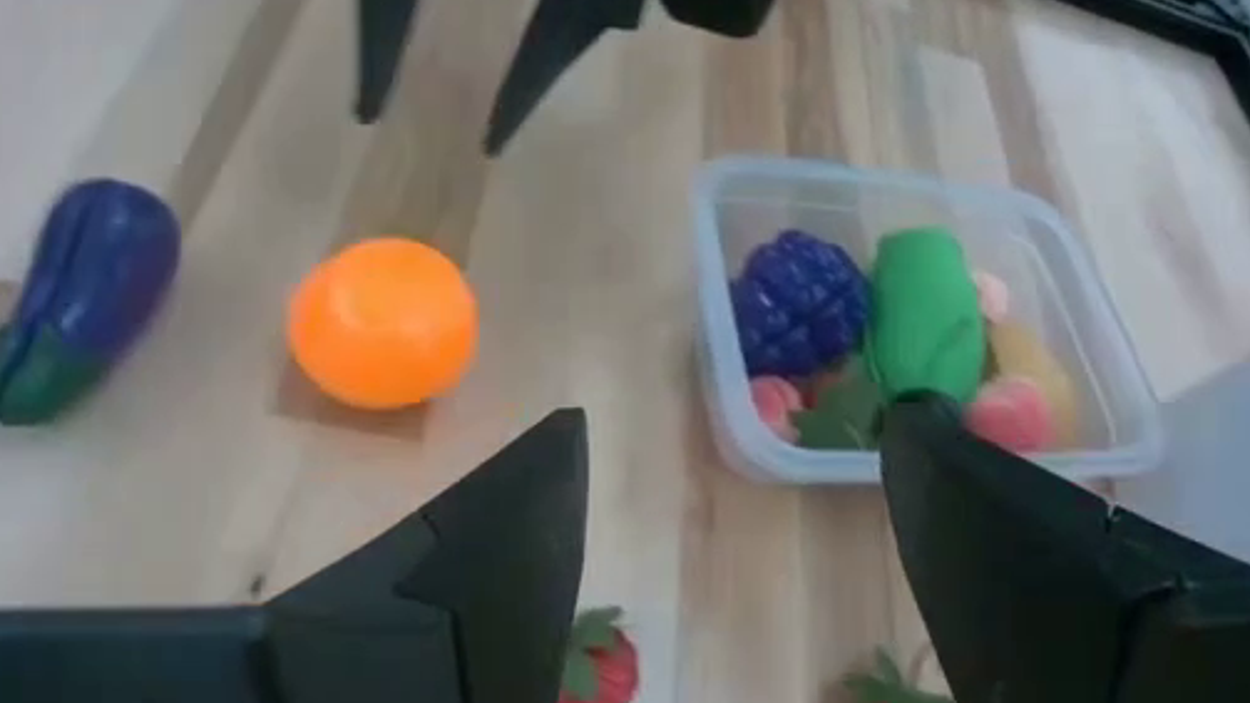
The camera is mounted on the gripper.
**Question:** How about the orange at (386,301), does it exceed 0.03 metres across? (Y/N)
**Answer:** Y.

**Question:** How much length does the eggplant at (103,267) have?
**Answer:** 0.070 metres.

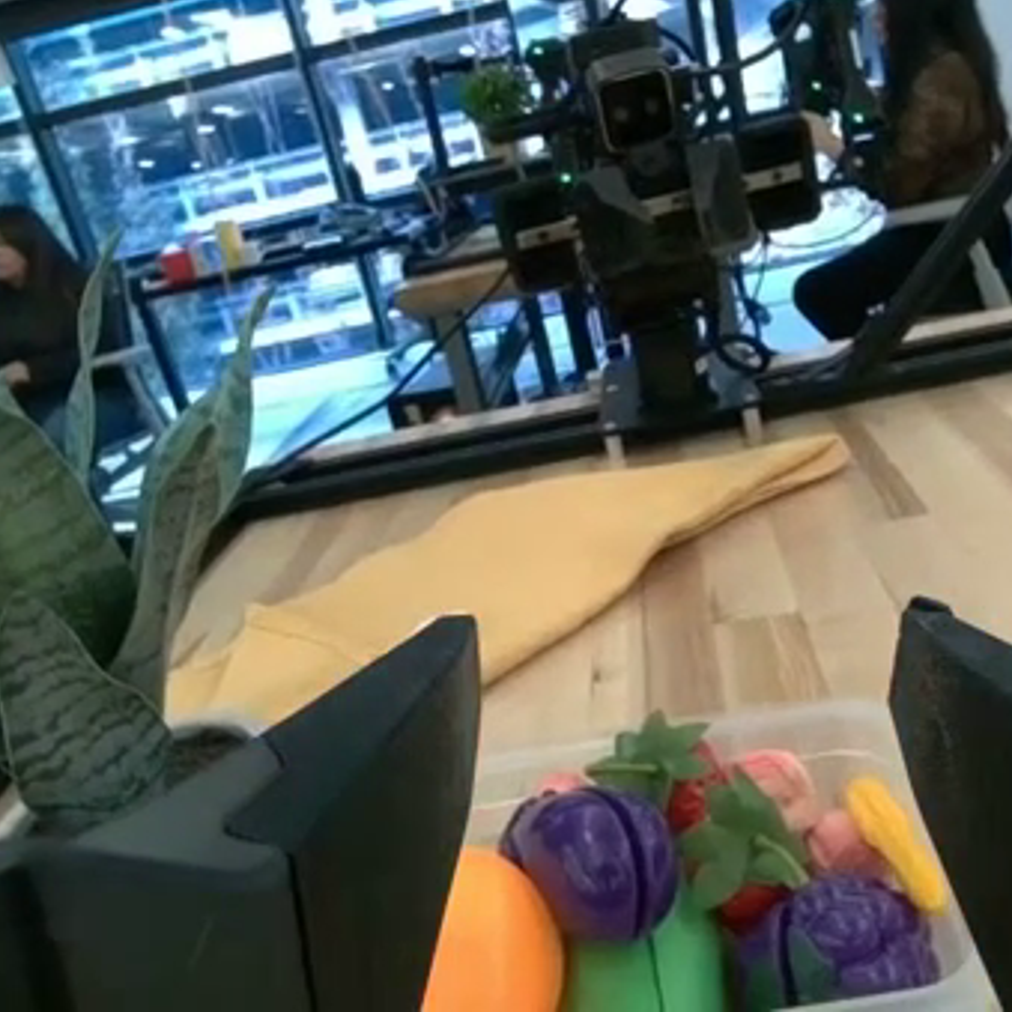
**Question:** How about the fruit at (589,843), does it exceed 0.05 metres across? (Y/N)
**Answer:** N.

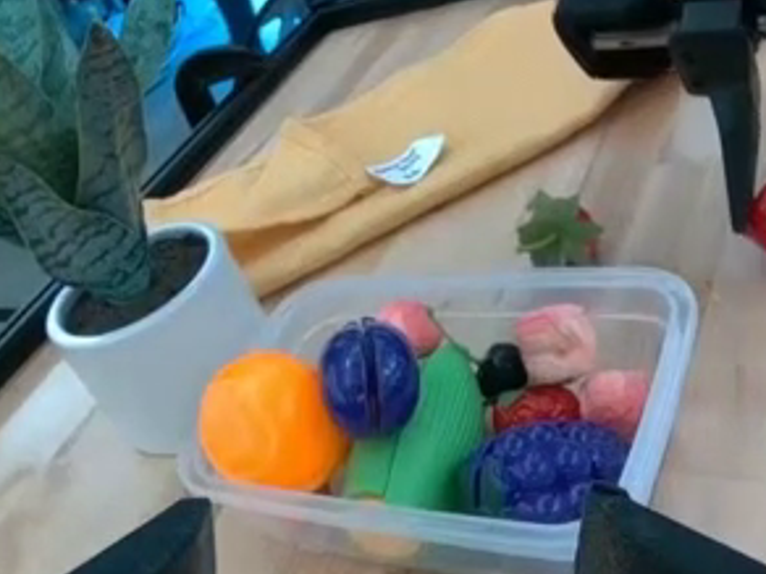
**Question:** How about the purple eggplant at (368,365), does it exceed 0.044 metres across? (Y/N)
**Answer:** N.

